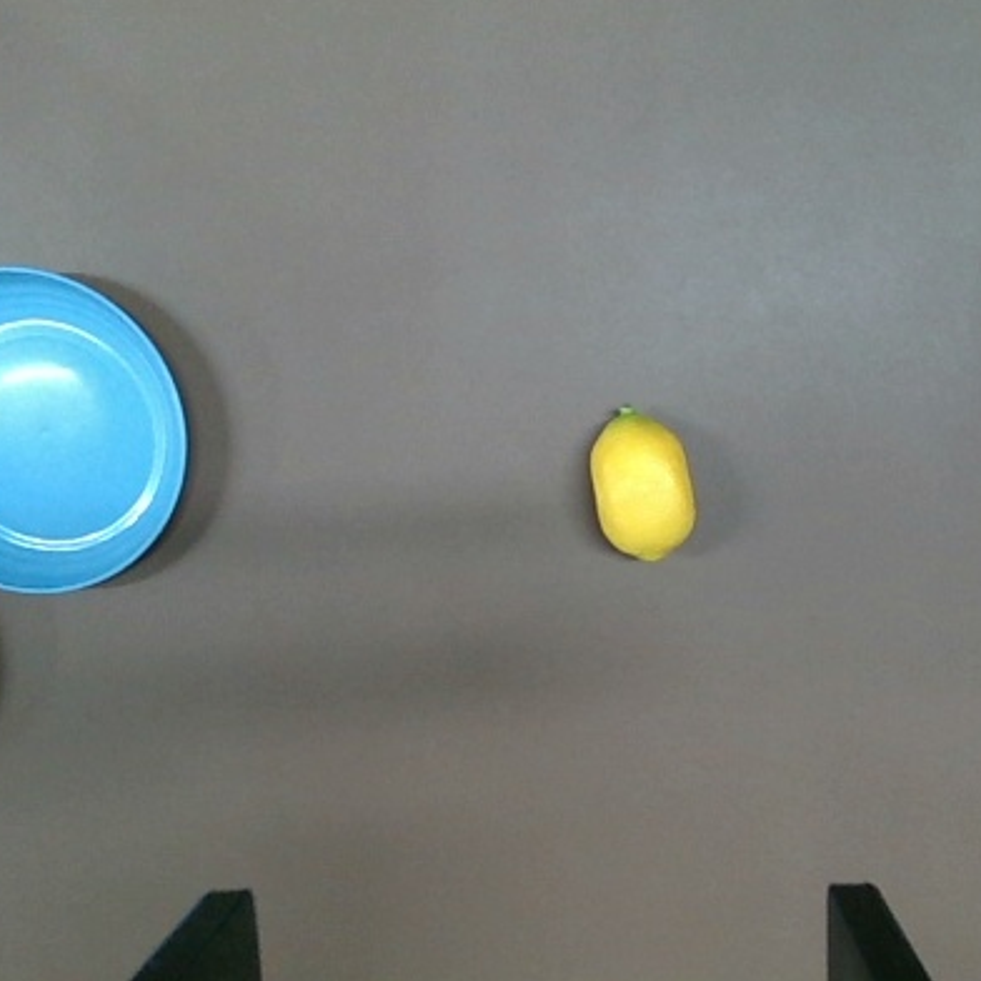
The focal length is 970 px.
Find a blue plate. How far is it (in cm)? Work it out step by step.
Location: (21, 424)
Edge pixels: (23, 269), (23, 591)
Size in the image = 591 - 269 = 322 px
True size ~ 19.8 cm
Depth = focal length * true size / size in the image = 970 * 19.8 / 322 = 59.6 cm
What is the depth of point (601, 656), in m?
0.634
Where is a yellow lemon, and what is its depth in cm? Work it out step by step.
Location: (639, 456)
Edge pixels: (631, 408), (653, 559)
Size in the image = sqrt((653 - 631)**2 + (559 - 408)**2) = 153 px
True size ~ 9.2 cm
Depth = focal length * true size / size in the image = 970 * 9.2 / 153 = 58.3 cm
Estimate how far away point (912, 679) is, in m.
0.635
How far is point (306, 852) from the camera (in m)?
0.661
